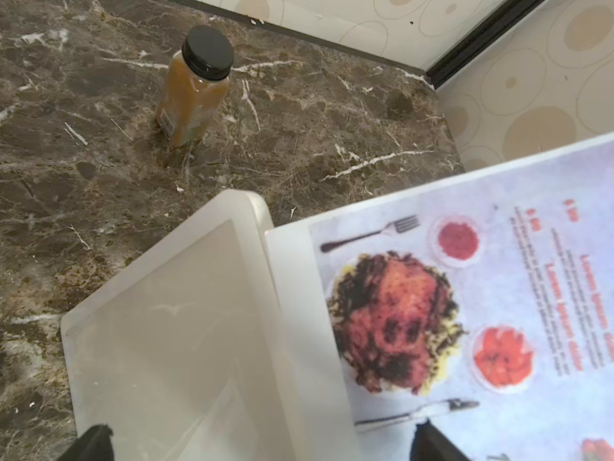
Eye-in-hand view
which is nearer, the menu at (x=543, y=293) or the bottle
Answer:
menu
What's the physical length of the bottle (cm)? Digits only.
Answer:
11.1
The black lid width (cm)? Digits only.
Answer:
4.1
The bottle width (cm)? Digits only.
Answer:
5.3
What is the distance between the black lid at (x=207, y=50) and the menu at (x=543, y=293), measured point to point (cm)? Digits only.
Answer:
27.9
